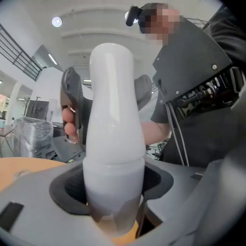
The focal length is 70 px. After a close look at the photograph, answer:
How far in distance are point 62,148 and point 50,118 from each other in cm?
285.8

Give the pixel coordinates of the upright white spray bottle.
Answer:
(112, 120)

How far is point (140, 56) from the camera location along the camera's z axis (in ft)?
16.643

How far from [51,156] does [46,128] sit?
828mm

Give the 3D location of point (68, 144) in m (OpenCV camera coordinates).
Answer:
(-1.114, 0.458, 1.212)

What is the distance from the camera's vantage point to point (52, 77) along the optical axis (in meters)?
2.834

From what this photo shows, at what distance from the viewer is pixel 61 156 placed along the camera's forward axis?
88.0cm

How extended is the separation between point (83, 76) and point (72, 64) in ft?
7.310

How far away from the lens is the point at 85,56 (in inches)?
199.53

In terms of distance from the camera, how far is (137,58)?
17.607ft

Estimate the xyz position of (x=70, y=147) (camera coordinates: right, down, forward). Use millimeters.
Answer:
(-1081, 522, 1228)

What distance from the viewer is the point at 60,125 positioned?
1.906 meters

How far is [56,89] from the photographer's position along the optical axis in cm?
290.6

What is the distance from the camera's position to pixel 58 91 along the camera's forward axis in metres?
2.933
